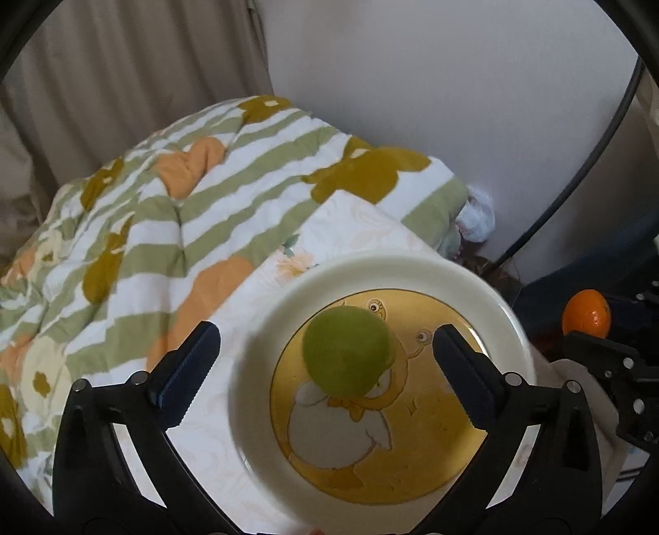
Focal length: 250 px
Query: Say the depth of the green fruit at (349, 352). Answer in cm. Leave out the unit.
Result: 12.6
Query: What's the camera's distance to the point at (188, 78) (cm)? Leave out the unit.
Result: 80.3
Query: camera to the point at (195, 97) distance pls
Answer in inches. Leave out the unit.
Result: 35.3
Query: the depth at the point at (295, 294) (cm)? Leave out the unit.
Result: 16.4
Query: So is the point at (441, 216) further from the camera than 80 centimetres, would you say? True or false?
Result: False.
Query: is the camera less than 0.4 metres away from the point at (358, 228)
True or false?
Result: True.
